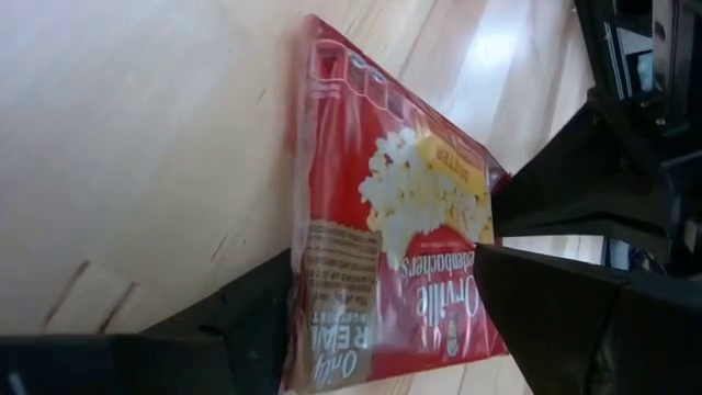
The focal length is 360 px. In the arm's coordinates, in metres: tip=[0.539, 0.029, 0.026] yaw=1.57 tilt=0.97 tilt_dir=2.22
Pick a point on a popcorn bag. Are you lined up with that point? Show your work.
Popcorn bag: at (396, 176)
Where the gripper would land if lowered vertically: (383, 262)
Offset right in the picture ≈ 0.007 m
Offset up in the picture ≈ 0.029 m
Picture right, in the arm's axes = (cos(yaw), sin(yaw)) = (cos(1.57), sin(1.57)) = (0.001, 1.000)
Picture up, in the arm's axes = (-sin(yaw), cos(yaw)) = (-1.000, 0.001)
Move = offset right × picture right + offset up × picture up = 0.007 × (0.001, 1.000) + 0.029 × (-1.000, 0.001) = (-0.029, 0.007) m
Goal = tip + move = (0.539, 0.029) + (-0.029, 0.007) = (0.510, 0.036) m
Length of the move = √((-0.029)² + 0.007²) = 0.030 m
Lined up (within 0.02 m)? 0.030 ≥ 0.02, so no
